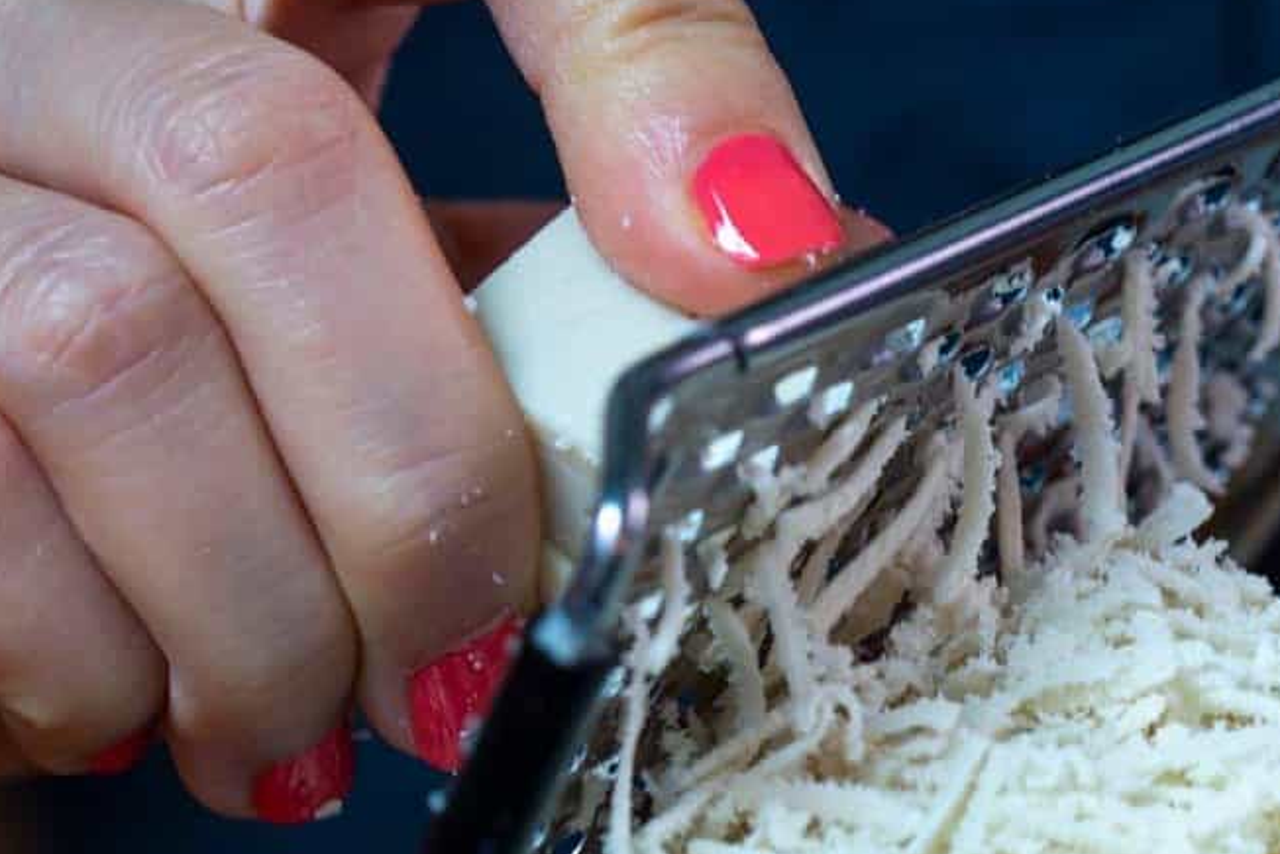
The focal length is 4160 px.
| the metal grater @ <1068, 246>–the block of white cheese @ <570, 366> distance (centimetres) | 4 |
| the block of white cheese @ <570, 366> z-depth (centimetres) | 32 |
